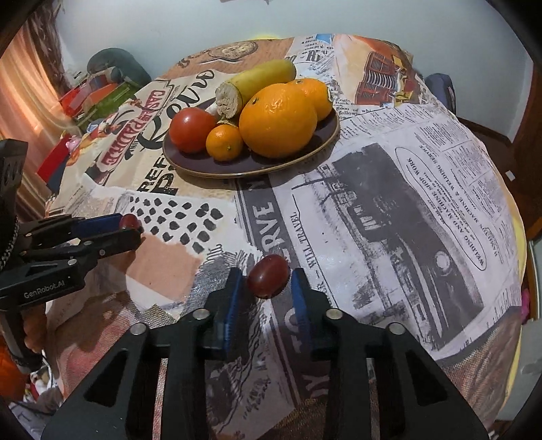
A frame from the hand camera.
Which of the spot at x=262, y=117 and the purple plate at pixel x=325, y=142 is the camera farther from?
The purple plate at pixel x=325, y=142.
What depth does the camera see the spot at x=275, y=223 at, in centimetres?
Approx. 14.8 cm.
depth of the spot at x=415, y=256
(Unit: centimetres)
Approx. 10.9 cm.
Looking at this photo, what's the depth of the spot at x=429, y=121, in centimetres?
Approx. 17.2 cm.
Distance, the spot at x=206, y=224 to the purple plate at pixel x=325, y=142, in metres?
Approx. 0.120 m.
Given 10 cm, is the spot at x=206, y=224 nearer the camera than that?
No.
